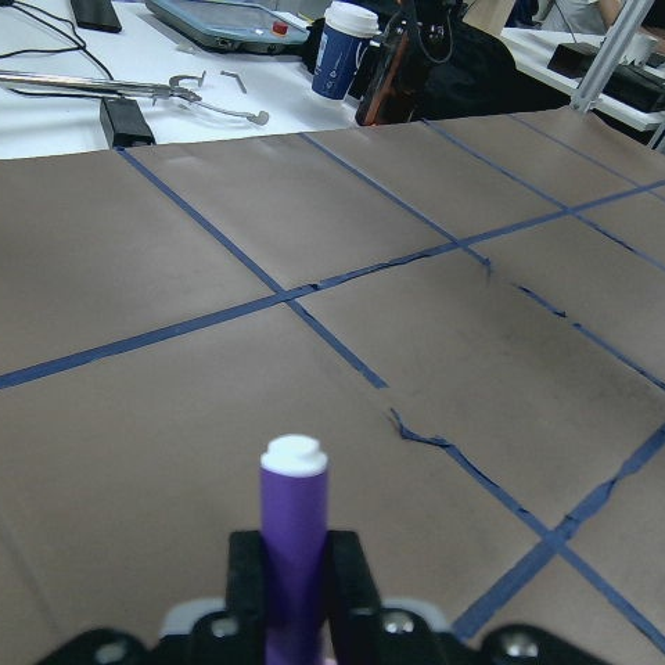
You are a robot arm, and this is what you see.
[INFO] sideways alignment to the purple pen at (294,463): 0.3 cm to the left.
[INFO] vertical gripper jog to the purple pen at (294,463) in wrist frame: 3.1 cm up.
